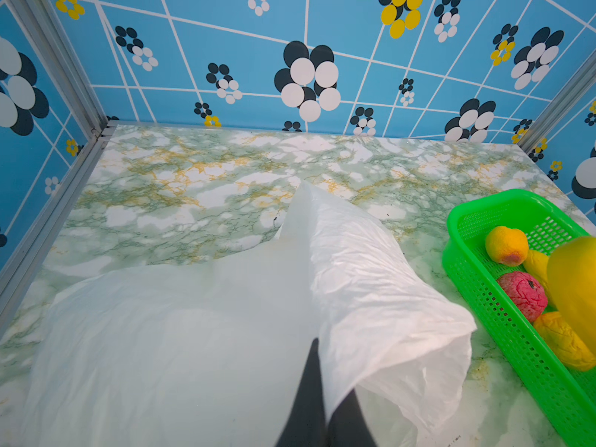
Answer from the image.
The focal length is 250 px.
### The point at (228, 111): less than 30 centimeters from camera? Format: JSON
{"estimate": false}

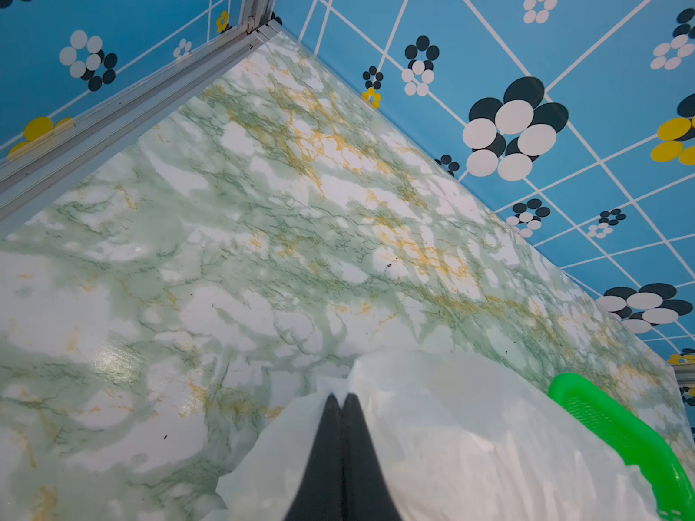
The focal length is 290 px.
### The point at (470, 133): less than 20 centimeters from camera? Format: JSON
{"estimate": false}

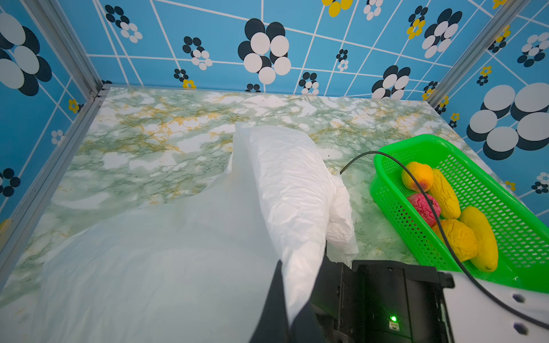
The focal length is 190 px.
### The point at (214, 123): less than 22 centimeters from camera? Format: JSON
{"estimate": false}

